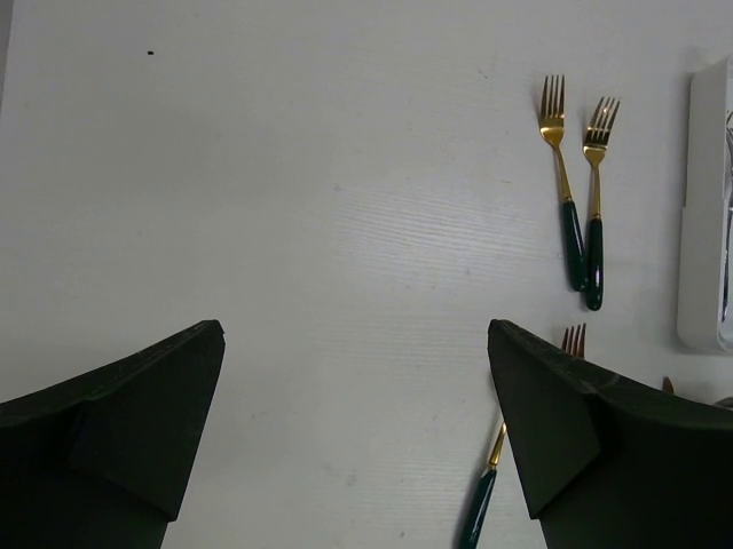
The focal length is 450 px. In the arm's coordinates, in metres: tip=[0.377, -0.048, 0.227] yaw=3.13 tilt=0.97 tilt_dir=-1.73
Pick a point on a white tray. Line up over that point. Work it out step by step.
White tray: pixel (701, 206)
Going straight down, the gripper lands at: (309, 318)
Offset right in the image ≈ 0.357 m
Offset up in the image ≈ 0.098 m
Image right, in the arm's axes = (cos(yaw), sin(yaw)) = (cos(3.13), sin(3.13)) = (-1.000, 0.012)
Image up, in the arm's axes = (-sin(yaw), cos(yaw)) = (-0.012, -1.000)
Move = offset right × image right + offset up × image up = 0.357 × (-1.000, 0.012) + 0.098 × (-0.012, -1.000) = (-0.358, -0.094) m
Goal = tip + move = (0.377, -0.048) + (-0.358, -0.094) = (0.019, -0.142) m
Distance to move = √((-0.358)² + (-0.094)²) = 0.370 m
Lined up before moving (within 0.02 m)? 0.370 ≥ 0.02, so no
